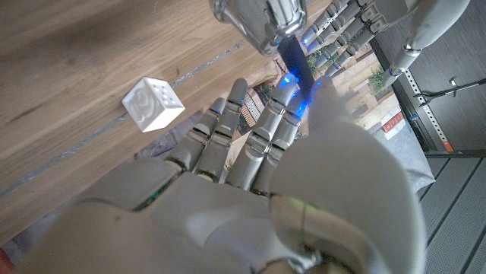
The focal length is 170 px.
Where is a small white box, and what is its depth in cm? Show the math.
Location: (152, 103)
Edges: (132, 117), (172, 89)
Size in the image = √((172 - 132)² + (117 - 89)²) = 49 px
Actual size ≈ 7.2 cm
Distance = focal length × actual size / size in the image = 170 × 7.2 / 49 = 25.0 cm
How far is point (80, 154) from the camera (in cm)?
29.9
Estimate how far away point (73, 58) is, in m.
0.150
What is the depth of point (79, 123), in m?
0.228
